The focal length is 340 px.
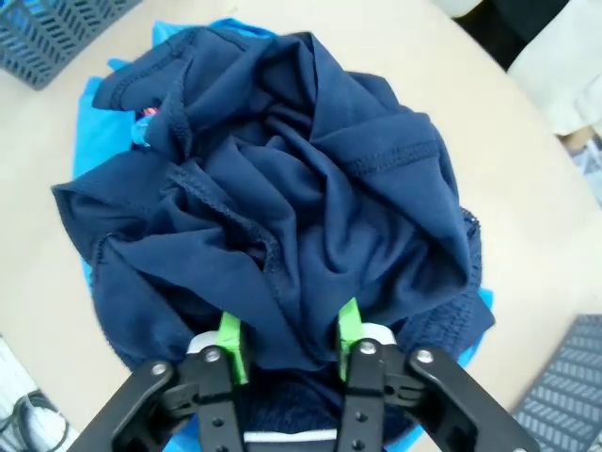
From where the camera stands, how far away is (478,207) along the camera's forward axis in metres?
0.294

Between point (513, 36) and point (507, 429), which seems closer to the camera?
point (507, 429)

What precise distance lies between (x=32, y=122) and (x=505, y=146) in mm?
492

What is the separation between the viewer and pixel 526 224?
298mm

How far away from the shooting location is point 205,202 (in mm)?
128

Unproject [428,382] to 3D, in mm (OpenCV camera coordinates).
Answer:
(39, 45, 93)

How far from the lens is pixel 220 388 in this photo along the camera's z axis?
92 millimetres

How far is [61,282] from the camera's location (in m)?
0.255

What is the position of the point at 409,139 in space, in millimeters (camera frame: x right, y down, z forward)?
(43, -38, 127)

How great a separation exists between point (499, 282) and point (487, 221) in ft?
0.196

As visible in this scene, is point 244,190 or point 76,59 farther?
point 76,59

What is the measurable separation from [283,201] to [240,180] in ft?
0.062

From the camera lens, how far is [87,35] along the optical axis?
0.260m

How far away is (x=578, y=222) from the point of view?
12.08 inches

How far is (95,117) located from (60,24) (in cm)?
12.4

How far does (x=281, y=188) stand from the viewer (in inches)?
5.21

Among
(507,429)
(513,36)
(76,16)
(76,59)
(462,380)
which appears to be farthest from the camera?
(513,36)
